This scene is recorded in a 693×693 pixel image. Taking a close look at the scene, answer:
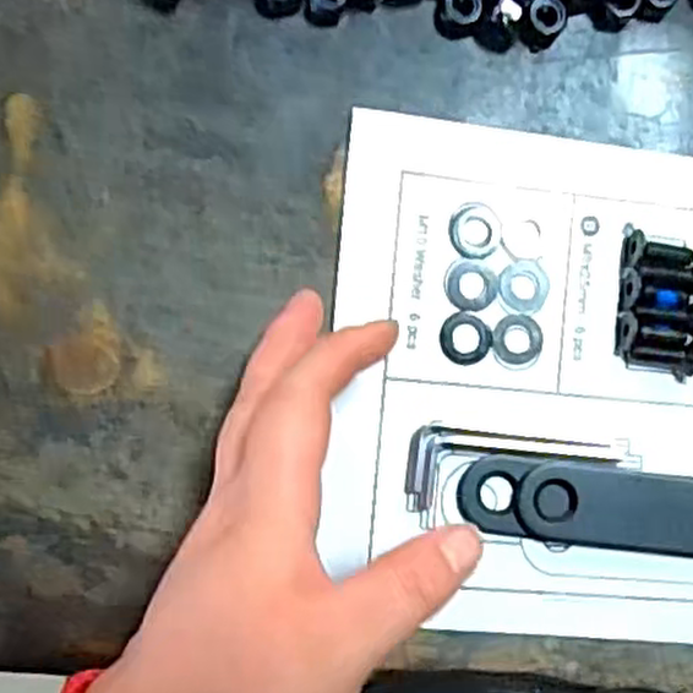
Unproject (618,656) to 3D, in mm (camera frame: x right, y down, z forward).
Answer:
(108, 123, 329)

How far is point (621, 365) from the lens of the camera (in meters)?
0.33

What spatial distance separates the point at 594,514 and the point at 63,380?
0.20 m

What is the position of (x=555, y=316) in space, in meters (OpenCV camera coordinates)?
(0.081, -0.011, 0.334)

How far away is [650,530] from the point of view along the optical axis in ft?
1.05

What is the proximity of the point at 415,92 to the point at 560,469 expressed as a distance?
154 mm

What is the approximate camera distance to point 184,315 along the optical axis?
0.34m

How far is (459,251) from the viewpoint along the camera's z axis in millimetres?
335

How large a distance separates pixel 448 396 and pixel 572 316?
0.06 metres

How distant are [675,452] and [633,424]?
21 mm

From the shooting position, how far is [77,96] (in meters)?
0.34

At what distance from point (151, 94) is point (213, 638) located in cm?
20.3

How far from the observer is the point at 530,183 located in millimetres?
338

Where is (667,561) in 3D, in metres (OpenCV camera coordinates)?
(0.127, 0.085, 0.328)

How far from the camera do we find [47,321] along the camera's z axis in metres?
0.34

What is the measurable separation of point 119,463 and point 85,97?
132 mm

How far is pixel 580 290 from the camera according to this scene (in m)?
0.34

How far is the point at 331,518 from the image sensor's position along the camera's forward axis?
0.33 meters
